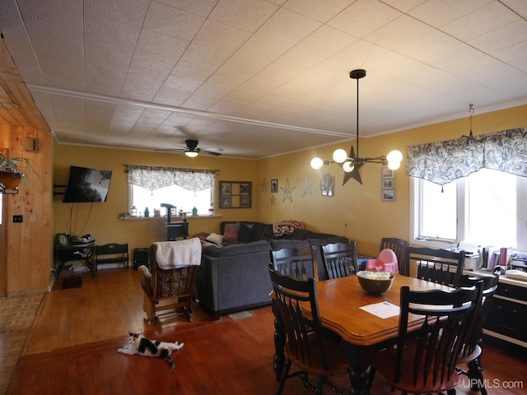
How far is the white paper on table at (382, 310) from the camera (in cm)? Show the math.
Edges: (359, 307), (399, 313)
Actual size: about 26.1 cm
Apparent size = sqrt((399 - 359)^2 + (313 - 307)^2) = 40 px
Focal length: about 310 px
Distance from the camera = focal length * actual size / apparent size = 310 * 26.1 / 40 = 202.3 cm
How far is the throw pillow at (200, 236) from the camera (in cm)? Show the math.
Edges: (193, 235), (206, 240)
Actual size: about 31.2 cm
Apparent size = sqrt((206 - 193)^2 + (240 - 235)^2) = 14 px
Distance from the camera = focal length * actual size / apparent size = 310 * 31.2 / 14 = 690.9 cm
